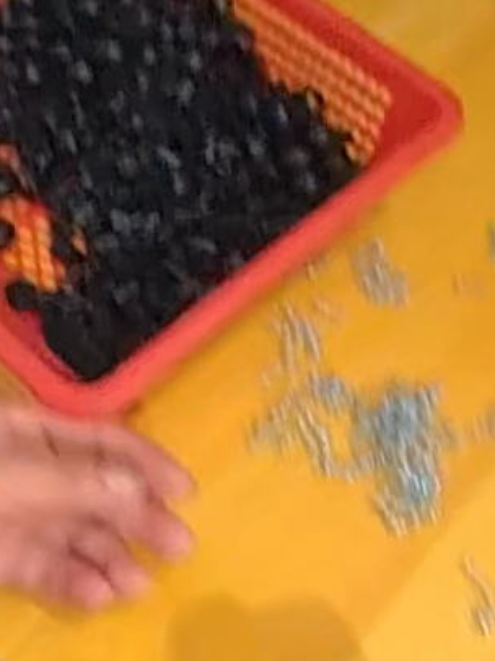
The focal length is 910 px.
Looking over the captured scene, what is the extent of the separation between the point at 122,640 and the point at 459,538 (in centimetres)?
14.5

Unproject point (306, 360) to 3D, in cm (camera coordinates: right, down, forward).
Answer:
(2.7, 1.4, 42.0)

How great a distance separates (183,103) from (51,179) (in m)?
0.077

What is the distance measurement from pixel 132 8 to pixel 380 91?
141mm

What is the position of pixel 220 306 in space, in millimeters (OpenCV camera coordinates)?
(-10, -9, 351)

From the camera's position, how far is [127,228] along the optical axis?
1.483 feet

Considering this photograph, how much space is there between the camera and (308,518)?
0.383 metres

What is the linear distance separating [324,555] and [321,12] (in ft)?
0.841

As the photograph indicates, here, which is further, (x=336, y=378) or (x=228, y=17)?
(x=228, y=17)

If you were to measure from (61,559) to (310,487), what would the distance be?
10.9 centimetres

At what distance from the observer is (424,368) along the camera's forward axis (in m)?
0.415

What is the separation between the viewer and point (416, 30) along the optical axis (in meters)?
0.513

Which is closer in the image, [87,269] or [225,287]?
[225,287]

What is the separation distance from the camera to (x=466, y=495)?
0.383 metres

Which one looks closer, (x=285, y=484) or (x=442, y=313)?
(x=285, y=484)

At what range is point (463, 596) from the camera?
1.188 ft

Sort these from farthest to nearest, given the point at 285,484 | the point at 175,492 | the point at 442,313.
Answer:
1. the point at 442,313
2. the point at 285,484
3. the point at 175,492

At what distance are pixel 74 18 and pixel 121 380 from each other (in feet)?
0.764

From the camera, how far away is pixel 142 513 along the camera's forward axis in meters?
0.341

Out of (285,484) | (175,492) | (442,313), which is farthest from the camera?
(442,313)

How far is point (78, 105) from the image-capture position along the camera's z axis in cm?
48.4

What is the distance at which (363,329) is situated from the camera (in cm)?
43.0

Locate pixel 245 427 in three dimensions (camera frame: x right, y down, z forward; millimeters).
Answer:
(-1, 43, 404)
